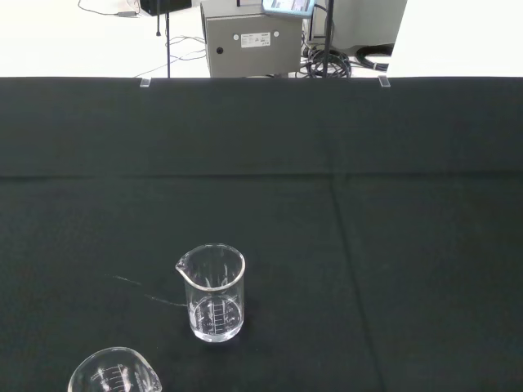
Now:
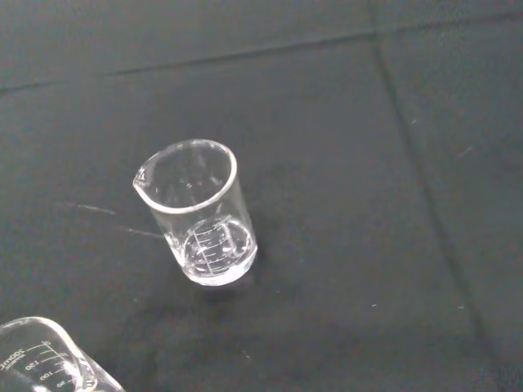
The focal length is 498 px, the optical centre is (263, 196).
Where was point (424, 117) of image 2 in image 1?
[359, 240]
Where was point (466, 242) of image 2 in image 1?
[378, 328]
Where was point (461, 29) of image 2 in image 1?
[387, 180]
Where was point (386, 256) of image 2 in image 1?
[329, 332]
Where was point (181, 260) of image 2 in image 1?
[195, 321]
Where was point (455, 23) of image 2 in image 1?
[384, 175]
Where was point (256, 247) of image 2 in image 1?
[243, 319]
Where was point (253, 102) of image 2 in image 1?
[243, 212]
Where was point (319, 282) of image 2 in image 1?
[284, 346]
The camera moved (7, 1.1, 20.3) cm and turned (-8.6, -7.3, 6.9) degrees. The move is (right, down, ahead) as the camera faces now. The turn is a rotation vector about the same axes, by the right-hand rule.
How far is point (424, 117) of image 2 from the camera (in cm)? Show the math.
Match in image 1: (359, 240)
Lens distortion: small
Corrected for the turn = (359, 240) rotated by (8.6, 7.3, -6.9) degrees = (427, 149)
Disparity in y = 149 − 117 = 32 px
Pixels from centre = 149 − 196 = -47 px
Depth = (focal length × move down − pixels from centre × move ahead) / disparity = (498 × 1.1 − (-47) × 20.3) / 32 = (547.8 − (-954.1)) / 32 = 1501.9 / 32 = 46.9 cm
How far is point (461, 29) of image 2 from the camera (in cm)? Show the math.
Match in image 1: (387, 180)
Lens distortion: small
Corrected for the turn = (387, 180) rotated by (8.6, 7.3, -6.9) degrees = (452, 82)
Disparity in y = 82 − 29 = 53 px
Pixels from centre = 82 − 196 = -114 px
Depth = (focal length × move down − pixels from centre × move ahead) / disparity = (498 × 1.1 − (-114) × 20.3) / 53 = (547.8 − (-2314.2)) / 53 = 2862 / 53 = 54.0 cm
